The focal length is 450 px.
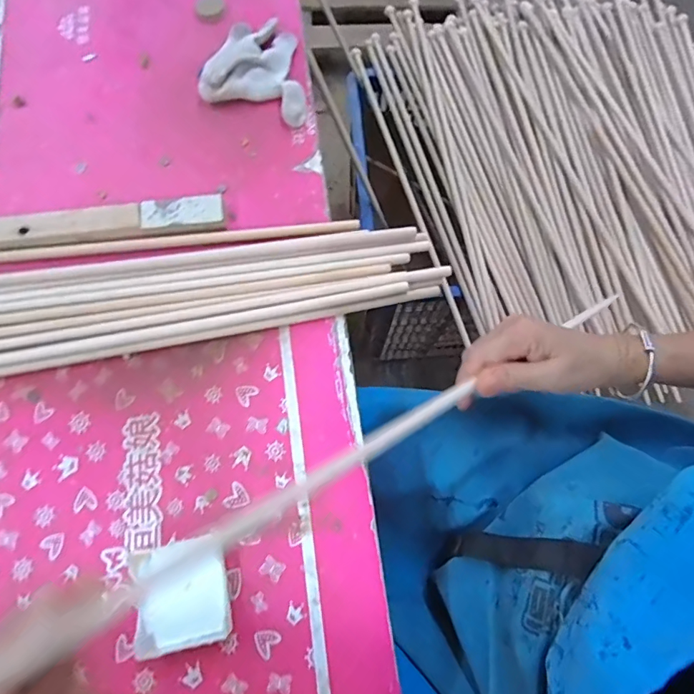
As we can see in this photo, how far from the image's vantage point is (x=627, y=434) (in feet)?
1.439

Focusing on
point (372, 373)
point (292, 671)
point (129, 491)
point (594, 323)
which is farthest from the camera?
point (372, 373)

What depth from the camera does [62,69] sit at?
511 mm

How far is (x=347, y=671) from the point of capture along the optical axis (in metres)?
0.355

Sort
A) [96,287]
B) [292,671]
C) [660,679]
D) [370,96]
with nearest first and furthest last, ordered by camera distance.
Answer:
1. [660,679]
2. [292,671]
3. [96,287]
4. [370,96]

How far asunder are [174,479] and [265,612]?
133 millimetres

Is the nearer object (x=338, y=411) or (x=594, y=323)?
(x=338, y=411)

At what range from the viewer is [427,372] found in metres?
1.083

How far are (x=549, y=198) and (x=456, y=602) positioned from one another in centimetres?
60.2

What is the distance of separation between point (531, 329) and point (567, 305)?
354 mm

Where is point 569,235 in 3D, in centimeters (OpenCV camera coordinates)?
(34.8, -17.4, 69.7)

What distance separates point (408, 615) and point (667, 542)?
0.278 m

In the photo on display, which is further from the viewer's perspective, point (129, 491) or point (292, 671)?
point (129, 491)

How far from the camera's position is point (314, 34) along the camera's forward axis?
1.196m

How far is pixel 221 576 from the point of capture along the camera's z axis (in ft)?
1.206

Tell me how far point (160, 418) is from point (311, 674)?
244 mm

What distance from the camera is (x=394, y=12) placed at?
838 millimetres

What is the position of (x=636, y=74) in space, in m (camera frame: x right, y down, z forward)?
(0.505, -0.475, 0.777)

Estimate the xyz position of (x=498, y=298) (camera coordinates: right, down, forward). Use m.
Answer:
(0.233, -0.074, 0.689)

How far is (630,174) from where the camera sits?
2.346 feet

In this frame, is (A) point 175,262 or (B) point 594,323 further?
(B) point 594,323

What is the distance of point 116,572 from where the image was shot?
1.215 ft

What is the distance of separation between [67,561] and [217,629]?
0.140 metres
